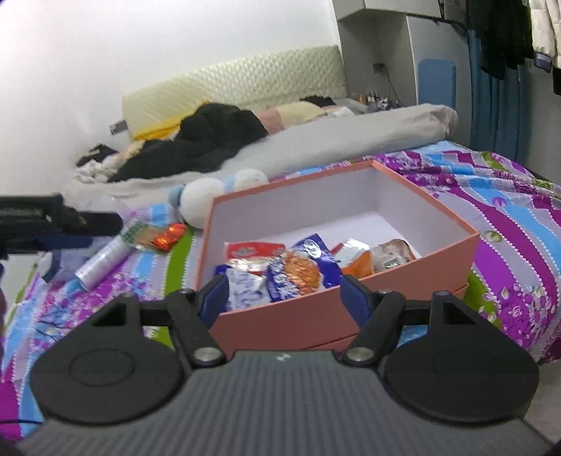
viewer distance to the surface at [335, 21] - 5.5 ft
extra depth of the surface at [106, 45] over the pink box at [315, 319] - 3.9 ft
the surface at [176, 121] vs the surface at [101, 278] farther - the surface at [176, 121]
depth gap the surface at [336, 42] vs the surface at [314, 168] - 3.6 ft
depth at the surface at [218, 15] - 5.1 ft
